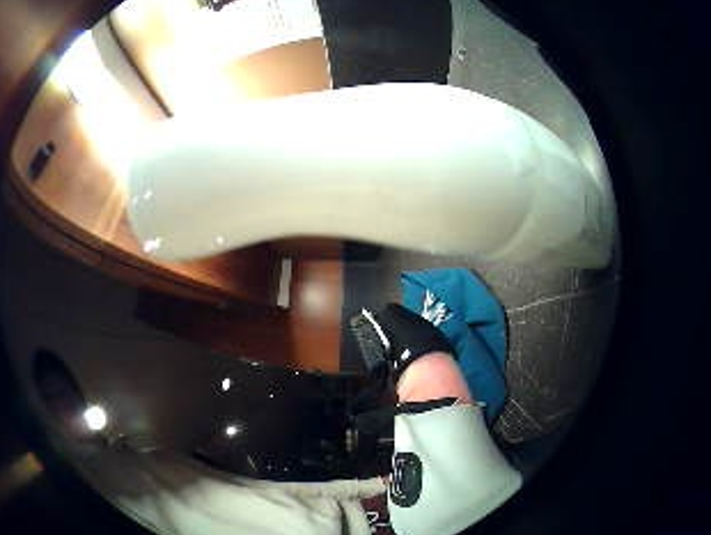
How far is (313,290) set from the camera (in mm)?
974

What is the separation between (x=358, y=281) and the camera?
99.0 centimetres

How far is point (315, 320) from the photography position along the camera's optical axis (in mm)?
933

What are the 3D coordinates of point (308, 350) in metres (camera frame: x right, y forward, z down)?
(-0.238, 0.892, 0.453)

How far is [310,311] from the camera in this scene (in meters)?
0.95

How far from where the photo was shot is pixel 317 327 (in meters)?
0.93

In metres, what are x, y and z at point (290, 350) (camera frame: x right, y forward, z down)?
(-0.342, 0.889, 0.466)

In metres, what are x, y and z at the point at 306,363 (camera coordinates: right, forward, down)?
(-0.246, 0.874, 0.530)

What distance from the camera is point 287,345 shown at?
89.5cm

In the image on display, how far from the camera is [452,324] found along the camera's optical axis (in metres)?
0.23

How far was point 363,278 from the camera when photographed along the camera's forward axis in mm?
994

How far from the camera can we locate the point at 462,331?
219mm
